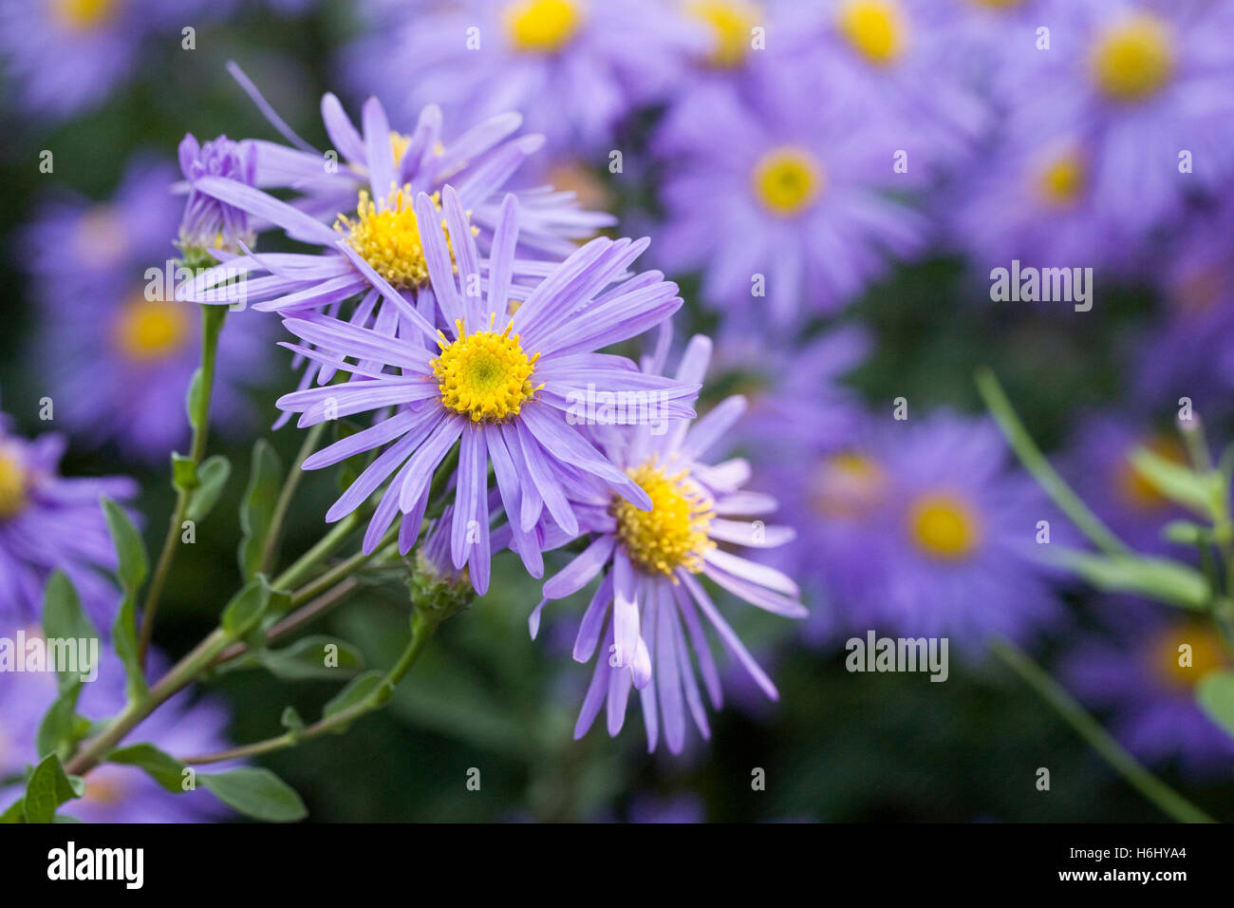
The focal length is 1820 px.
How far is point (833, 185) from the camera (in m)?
0.358
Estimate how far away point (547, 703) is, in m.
0.356
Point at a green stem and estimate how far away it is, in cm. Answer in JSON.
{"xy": [196, 459], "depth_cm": 20.2}
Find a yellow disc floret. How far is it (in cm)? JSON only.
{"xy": [665, 521], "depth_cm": 20.2}
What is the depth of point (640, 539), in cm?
20.1
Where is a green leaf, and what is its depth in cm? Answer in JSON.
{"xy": [1139, 576], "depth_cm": 25.2}
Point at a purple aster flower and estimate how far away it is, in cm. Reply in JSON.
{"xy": [489, 387], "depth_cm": 19.0}
